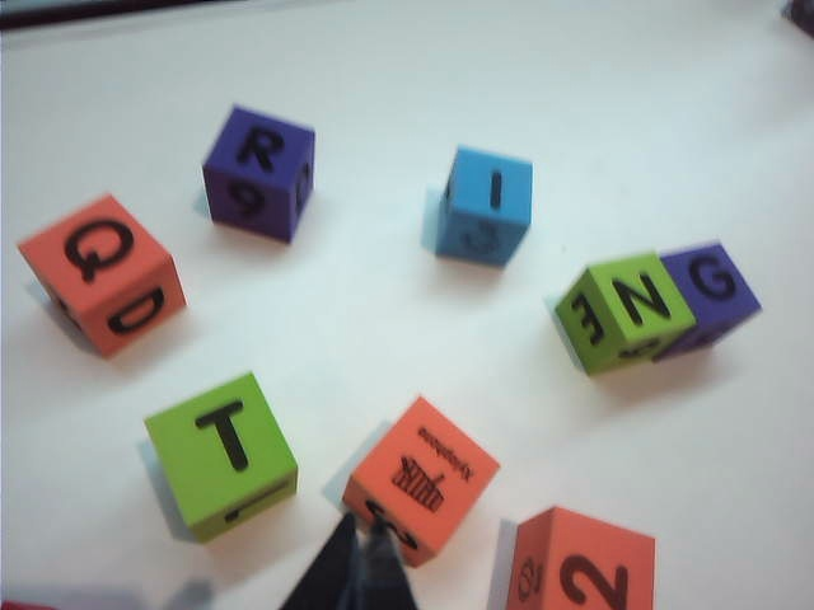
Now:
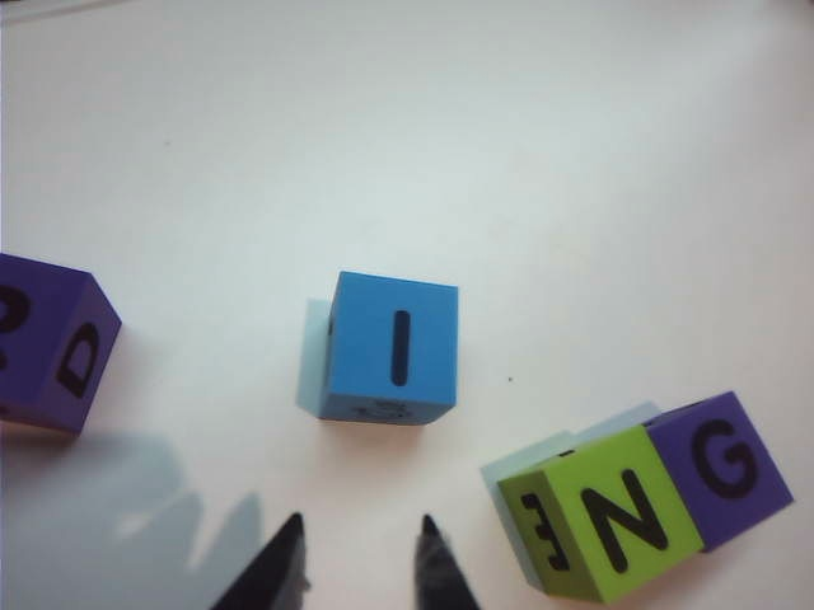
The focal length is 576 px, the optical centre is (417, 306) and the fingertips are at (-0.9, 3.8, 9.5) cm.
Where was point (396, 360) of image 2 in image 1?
[493, 196]
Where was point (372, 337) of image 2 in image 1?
[477, 183]
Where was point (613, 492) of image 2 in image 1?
[634, 284]
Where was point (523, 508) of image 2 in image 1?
[572, 313]
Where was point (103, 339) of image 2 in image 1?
[310, 181]
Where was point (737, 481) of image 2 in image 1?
[720, 292]
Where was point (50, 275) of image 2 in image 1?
[293, 131]
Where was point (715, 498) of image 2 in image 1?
[704, 298]
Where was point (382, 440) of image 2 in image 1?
[474, 275]
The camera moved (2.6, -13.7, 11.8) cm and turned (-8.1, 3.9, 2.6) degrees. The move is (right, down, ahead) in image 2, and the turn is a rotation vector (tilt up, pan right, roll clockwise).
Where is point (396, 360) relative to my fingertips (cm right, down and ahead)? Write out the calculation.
Match in image 1: (493, 196)
Lens distortion: small
Without the rotation = (493, 196) rotated by (8.1, -3.9, -2.6) degrees = (448, 107)
Shift in y = 107 - 360 = -253 px
Pixels from centre = 107 - 306 = -199 px
Depth = (focal length * move down - pixels from centre * move ahead) / shift = (576 * (-13.7) - (-199) * 11.8) / (-253) = (-7891.2 - (-2348.2)) / (-253) = -5543 / (-253) = 21.9 cm
Right of the camera = (x - centre x) * depth / focal length = (396 - 417) * 21.9 / 576 = -0.8 cm
Down from the camera = (y - centre y) * depth / focal length = (360 - 306) * 21.9 / 576 = 2.1 cm
Offset = (right, down, depth) - fingertips = (-0.8, 2.1, 21.9) - (-0.9, 3.8, 9.5) = (0.1, -1.7, 12.4) cm
Between the fingers? no
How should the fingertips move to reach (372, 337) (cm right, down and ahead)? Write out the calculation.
Match in image 1: (477, 183)
Lens distortion: small
Without the rotation = (477, 183) rotated by (8.1, -3.9, -2.6) degrees = (431, 94)
Shift in y = 94 - 337 = -243 px
Pixels from centre = 94 - 306 = -212 px
Depth = (focal length * move down - pixels from centre * move ahead) / shift = (576 * (-13.7) - (-212) * 11.8) / (-243) = (-7891.2 - (-2501.6)) / (-243) = -5389.6 / (-243) = 22.2 cm
Right of the camera = (x - centre x) * depth / focal length = (372 - 417) * 22.2 / 576 = -1.7 cm
Down from the camera = (y - centre y) * depth / focal length = (337 - 306) * 22.2 / 576 = 1.2 cm
Offset = (right, down, depth) - fingertips = (-1.7, 1.2, 22.2) - (-0.9, 3.8, 9.5) = (-0.8, -2.6, 12.7) cm
Between the fingers? no
